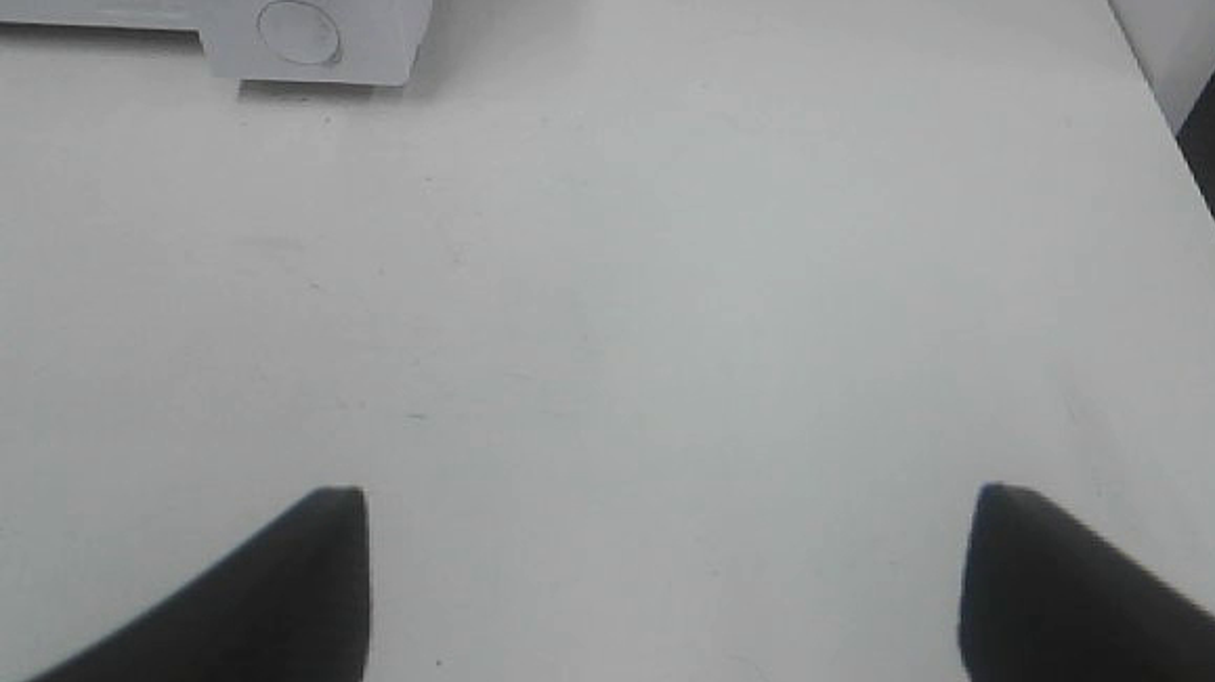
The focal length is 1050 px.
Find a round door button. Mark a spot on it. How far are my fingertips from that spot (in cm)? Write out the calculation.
Where the fingertips would meet: at (672, 561), depth ~ 12.0 cm
Round door button: at (301, 34), depth ~ 48.2 cm
Forward = object depth - fingertip depth = 48.2 - 12.0 = 36.2 cm
Right of the fingertips ~ -16.9 cm
Down from the fingertips ~ -14.7 cm
Distance = sqrt(forward**2 + right**2 + down**2) = sqrt(36.2**2 + (-16.9)**2 + (-14.7)**2) = 42.6 cm
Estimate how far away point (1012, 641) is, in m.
0.108
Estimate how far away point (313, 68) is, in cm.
49.7
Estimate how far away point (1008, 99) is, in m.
0.554
